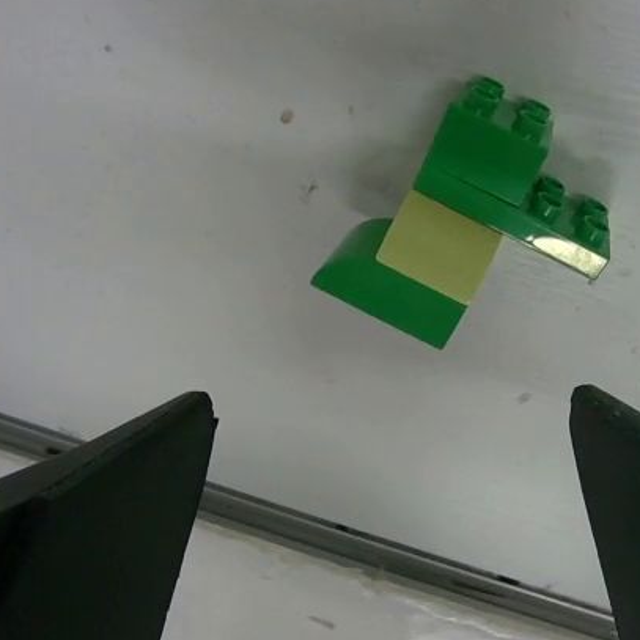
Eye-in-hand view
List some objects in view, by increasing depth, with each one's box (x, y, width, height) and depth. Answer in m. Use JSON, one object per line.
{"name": "green toy block", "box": [426, 77, 126, 129], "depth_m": 0.177}
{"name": "green toy block", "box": [414, 162, 196, 118], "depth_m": 0.190}
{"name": "green toy block", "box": [311, 219, 156, 130], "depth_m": 0.193}

